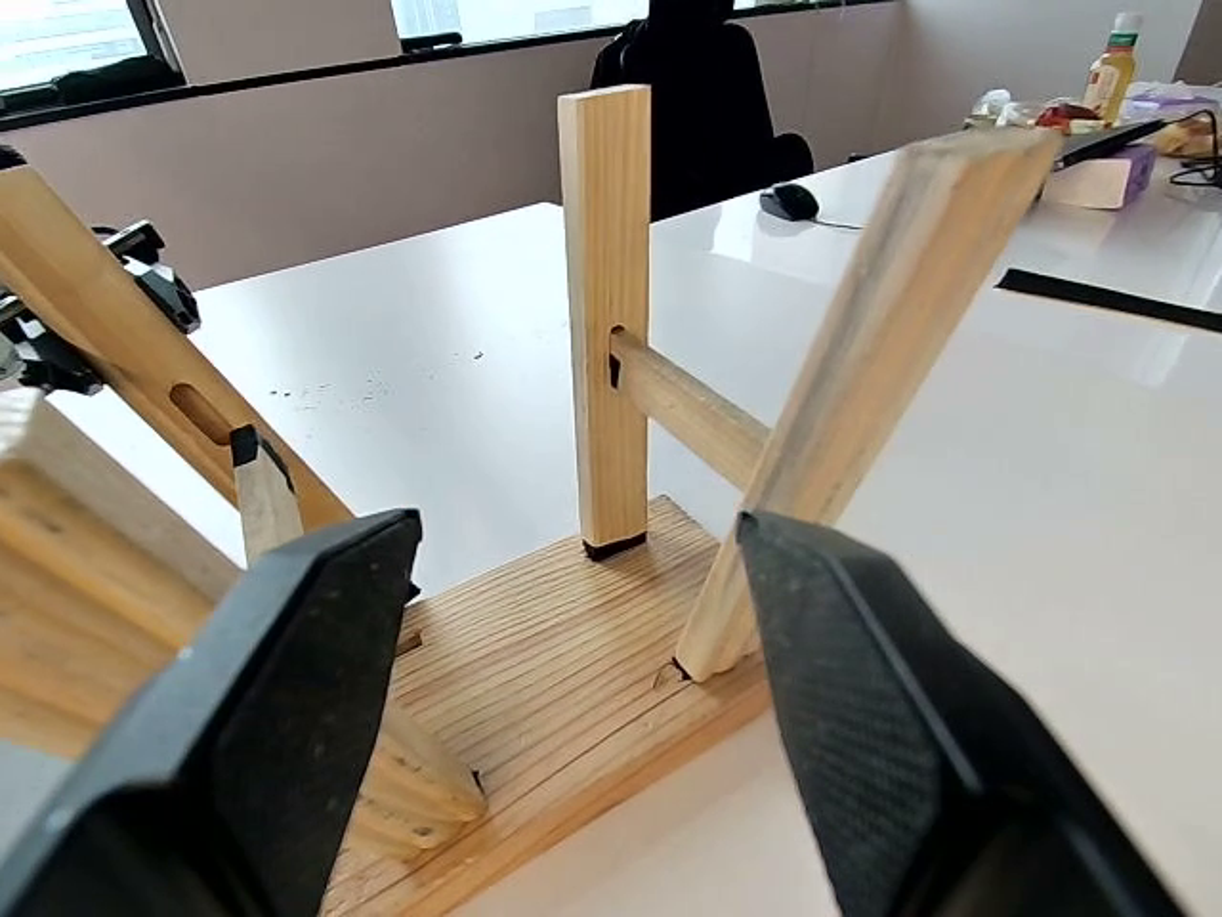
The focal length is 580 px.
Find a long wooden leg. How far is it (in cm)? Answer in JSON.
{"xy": [604, 125], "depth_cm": 20.4}
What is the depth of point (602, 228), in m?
0.219
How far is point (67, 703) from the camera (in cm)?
10.0
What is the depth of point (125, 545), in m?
0.095
